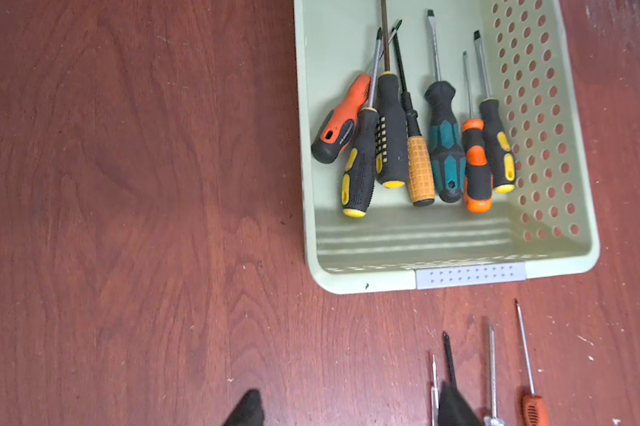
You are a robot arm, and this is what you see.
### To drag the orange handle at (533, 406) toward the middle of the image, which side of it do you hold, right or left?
left

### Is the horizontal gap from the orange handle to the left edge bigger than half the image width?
yes

